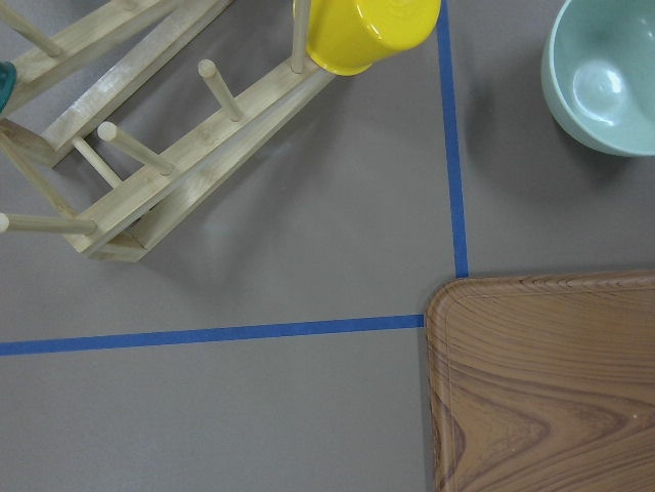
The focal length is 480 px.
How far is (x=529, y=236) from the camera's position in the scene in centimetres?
37.7

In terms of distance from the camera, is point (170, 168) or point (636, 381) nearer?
point (170, 168)

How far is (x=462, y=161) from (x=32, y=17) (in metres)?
0.370

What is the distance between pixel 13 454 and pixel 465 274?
38.0cm

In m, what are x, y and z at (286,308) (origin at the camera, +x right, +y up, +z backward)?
(-0.033, -0.046, -0.374)

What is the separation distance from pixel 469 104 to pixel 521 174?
0.231 feet

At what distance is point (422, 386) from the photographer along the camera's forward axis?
36.9 centimetres

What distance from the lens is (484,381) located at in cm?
35.9

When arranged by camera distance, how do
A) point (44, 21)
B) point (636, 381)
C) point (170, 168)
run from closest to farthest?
point (170, 168) → point (636, 381) → point (44, 21)

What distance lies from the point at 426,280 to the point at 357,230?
67mm

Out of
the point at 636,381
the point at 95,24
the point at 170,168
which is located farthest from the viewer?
the point at 636,381

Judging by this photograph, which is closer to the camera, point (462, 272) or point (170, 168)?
point (170, 168)

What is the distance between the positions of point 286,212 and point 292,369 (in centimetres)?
12.3

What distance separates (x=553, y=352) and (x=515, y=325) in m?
0.035

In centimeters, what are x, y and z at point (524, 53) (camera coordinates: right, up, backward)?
(15.9, 15.8, -38.5)

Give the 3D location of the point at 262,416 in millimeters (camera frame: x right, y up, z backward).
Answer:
(-51, -130, -369)

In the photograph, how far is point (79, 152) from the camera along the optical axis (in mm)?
383

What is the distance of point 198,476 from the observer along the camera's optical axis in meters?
0.366

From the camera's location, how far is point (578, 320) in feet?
1.181

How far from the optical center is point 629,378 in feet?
1.175

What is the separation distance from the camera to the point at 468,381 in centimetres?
35.9

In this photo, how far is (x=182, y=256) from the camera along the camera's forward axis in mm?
377
